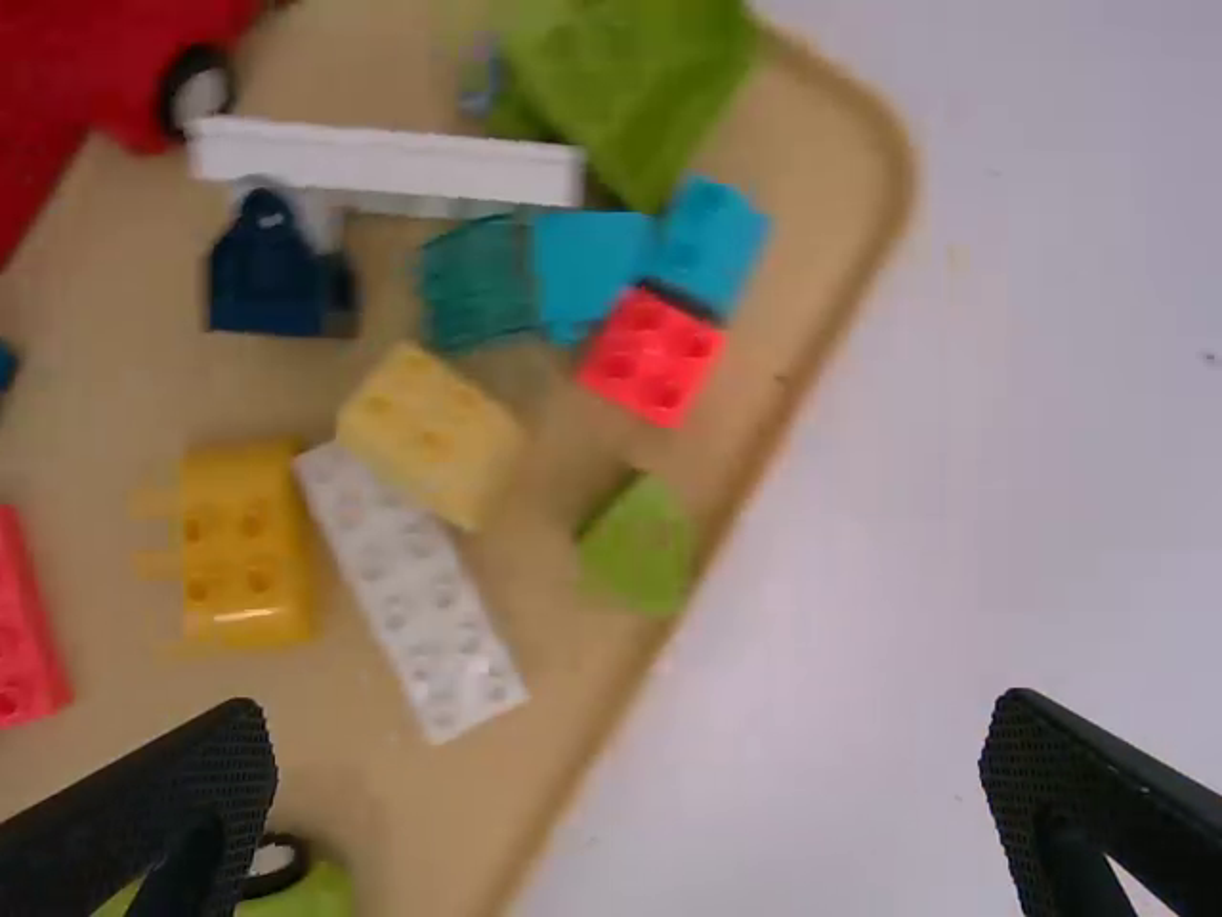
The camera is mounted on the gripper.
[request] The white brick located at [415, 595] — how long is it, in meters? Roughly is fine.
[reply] From one end to the other, the white brick located at [415, 595] is roughly 0.10 m.
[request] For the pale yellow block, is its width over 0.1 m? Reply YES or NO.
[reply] NO
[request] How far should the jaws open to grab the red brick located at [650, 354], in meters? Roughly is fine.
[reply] Edge to edge, the red brick located at [650, 354] spans 0.03 m.
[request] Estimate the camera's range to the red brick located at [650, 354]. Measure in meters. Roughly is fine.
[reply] The estimated depth of the red brick located at [650, 354] from the camera is 0.21 m.
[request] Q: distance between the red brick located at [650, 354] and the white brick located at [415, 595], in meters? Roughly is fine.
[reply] The white brick located at [415, 595] lies at a distance from the red brick located at [650, 354] of about 0.10 m.
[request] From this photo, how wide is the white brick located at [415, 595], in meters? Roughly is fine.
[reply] Width-wise, the white brick located at [415, 595] comes in at 0.03 m.
